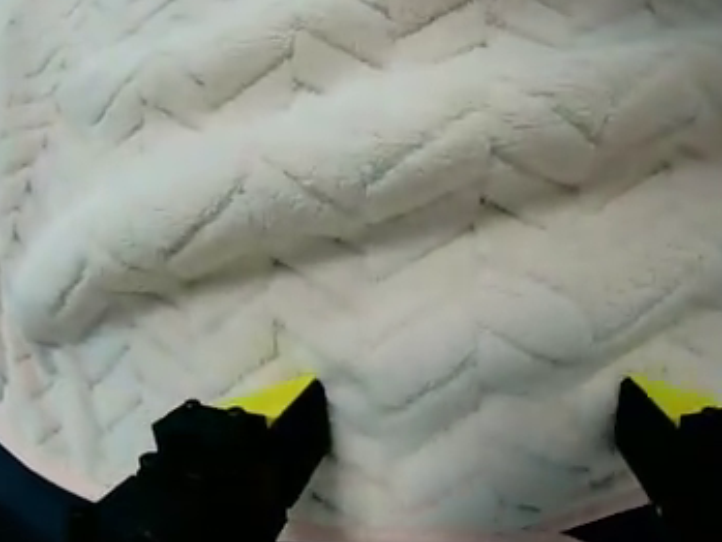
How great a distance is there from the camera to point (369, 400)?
104mm

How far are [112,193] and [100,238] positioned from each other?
0.01m

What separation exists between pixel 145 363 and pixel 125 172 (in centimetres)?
5.5

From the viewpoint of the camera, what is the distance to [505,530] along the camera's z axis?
0.10 meters

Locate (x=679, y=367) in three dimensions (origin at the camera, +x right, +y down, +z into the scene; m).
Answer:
(0.080, 0.028, 0.091)

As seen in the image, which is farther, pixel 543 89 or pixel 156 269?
pixel 156 269

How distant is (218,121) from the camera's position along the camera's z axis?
109 millimetres

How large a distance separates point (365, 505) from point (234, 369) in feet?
0.16

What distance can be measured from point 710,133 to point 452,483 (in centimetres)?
11.4

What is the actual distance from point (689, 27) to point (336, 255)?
4.56 inches

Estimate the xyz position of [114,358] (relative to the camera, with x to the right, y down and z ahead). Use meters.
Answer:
(-0.077, 0.029, 0.119)

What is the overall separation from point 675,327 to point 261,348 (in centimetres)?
10.6

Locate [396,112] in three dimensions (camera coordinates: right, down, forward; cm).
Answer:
(0.7, -3.7, 9.7)

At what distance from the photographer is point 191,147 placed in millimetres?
110

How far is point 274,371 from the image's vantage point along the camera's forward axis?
0.366 ft

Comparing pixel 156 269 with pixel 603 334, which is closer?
pixel 603 334

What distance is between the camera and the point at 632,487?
3.72 inches

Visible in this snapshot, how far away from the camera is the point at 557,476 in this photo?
98 mm

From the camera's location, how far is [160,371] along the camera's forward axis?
0.386 feet

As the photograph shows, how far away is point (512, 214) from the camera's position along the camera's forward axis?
0.311 feet
